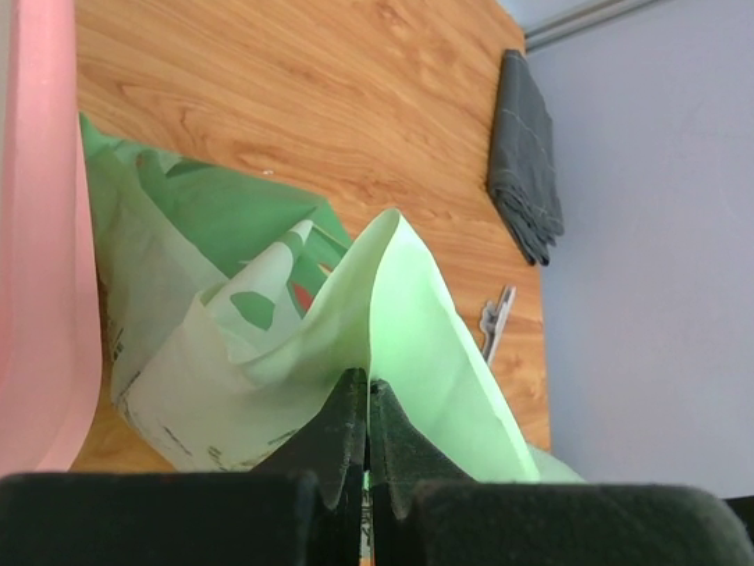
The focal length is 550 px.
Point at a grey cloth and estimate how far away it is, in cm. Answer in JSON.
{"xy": [520, 153], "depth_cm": 71.5}
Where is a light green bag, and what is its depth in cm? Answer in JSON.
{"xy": [184, 219], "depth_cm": 26.5}
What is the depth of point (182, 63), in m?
0.340
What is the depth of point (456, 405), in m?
0.154
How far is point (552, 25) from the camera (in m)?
0.838
